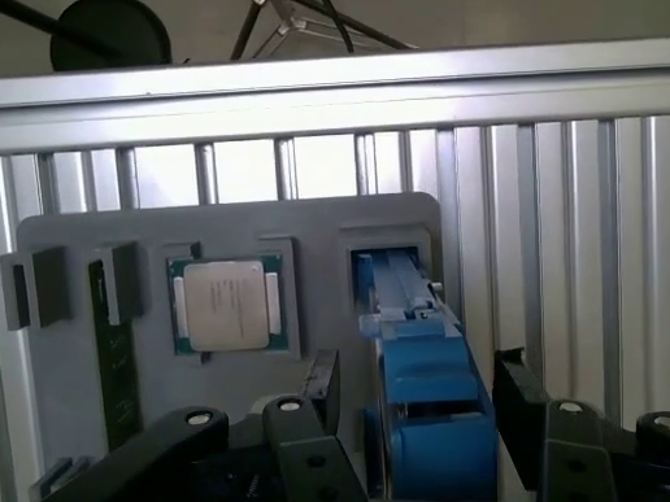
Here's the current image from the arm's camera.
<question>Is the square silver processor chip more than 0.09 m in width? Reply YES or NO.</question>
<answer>NO.</answer>
